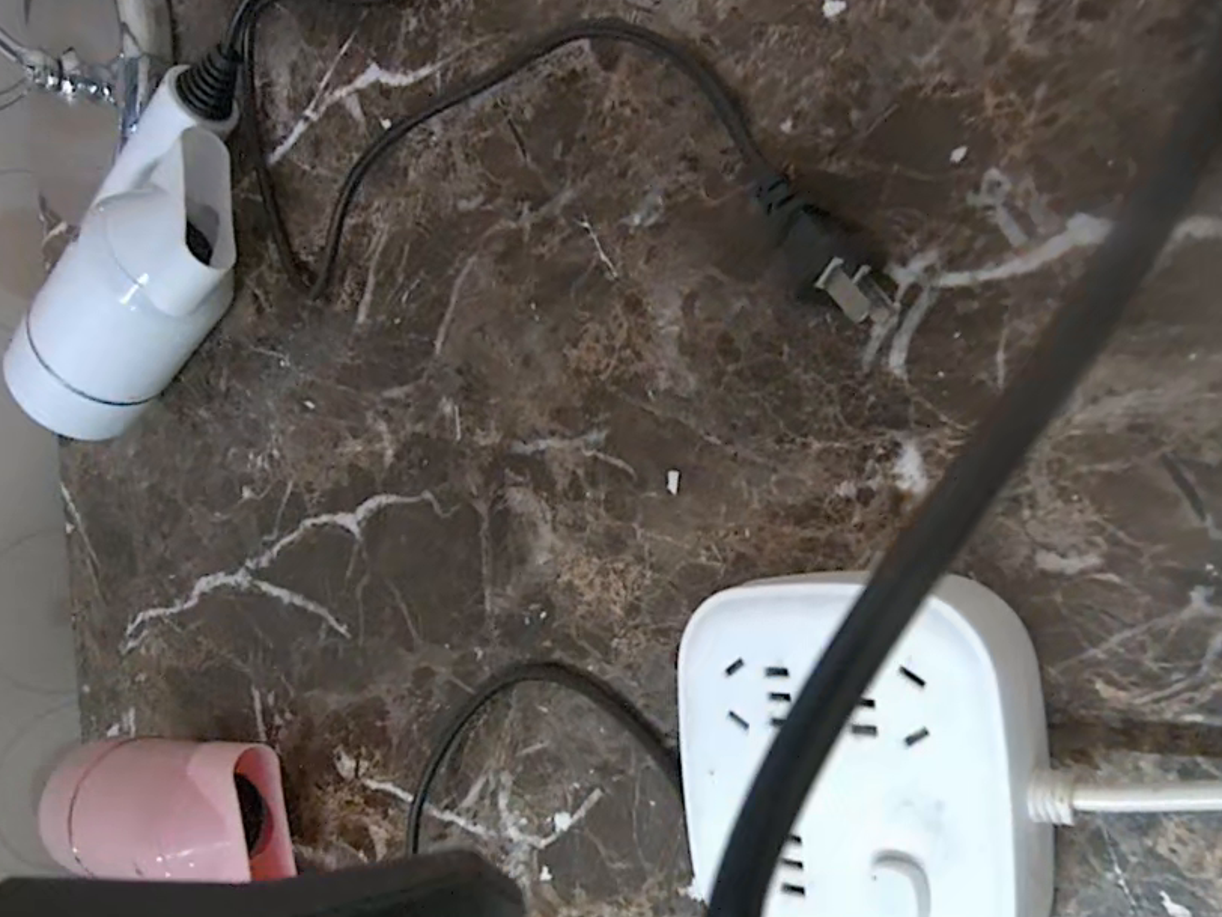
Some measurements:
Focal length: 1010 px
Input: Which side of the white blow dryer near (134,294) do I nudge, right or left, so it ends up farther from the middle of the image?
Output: Right.
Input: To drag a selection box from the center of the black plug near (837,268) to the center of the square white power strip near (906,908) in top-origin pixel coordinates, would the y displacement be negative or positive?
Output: Positive.
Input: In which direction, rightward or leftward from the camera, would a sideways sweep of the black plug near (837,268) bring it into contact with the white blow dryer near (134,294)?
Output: Leftward.
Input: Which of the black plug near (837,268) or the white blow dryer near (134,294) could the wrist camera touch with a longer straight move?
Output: The white blow dryer.
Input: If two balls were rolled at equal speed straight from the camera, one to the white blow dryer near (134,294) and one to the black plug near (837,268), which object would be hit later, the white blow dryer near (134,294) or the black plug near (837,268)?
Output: The white blow dryer.
